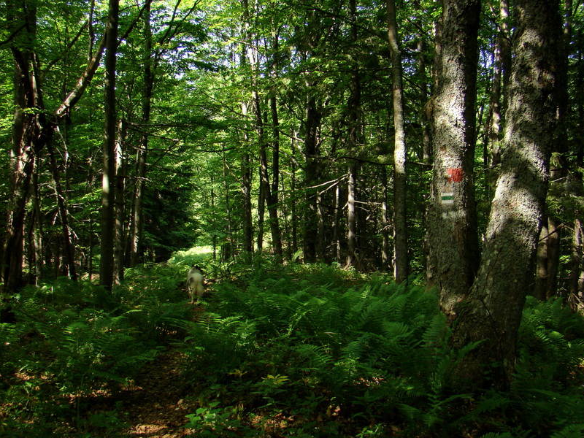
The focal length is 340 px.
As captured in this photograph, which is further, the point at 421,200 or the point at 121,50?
the point at 421,200

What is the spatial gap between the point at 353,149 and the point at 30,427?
8889mm

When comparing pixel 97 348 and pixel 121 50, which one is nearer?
pixel 97 348

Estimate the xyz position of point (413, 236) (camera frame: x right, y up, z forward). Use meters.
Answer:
(7.28, -1.03, 20.21)

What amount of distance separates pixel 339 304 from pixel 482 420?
2.35m

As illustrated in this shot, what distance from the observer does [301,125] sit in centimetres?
1556

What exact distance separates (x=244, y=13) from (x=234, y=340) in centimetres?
1352

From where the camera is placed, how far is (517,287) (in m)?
3.24

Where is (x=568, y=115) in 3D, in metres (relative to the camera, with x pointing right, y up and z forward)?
(6.55, 2.45, 7.88)

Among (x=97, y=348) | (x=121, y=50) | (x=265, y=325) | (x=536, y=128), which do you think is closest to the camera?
(x=536, y=128)

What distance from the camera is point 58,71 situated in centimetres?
749

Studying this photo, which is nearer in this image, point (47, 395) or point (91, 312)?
point (47, 395)

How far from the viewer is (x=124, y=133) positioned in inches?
372

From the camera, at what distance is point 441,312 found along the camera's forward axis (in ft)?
12.3

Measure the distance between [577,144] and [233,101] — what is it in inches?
420

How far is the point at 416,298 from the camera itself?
5.17 meters

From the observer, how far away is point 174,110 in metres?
10.4

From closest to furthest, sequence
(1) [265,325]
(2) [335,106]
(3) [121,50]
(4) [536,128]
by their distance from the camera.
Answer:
1. (4) [536,128]
2. (1) [265,325]
3. (3) [121,50]
4. (2) [335,106]

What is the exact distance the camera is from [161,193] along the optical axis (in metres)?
20.2

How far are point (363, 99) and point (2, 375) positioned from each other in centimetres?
1215

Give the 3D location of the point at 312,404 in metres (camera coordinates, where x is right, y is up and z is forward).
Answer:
(0.18, -1.66, 3.06)

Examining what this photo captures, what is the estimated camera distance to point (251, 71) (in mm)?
12065

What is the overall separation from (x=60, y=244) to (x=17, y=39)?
12755mm
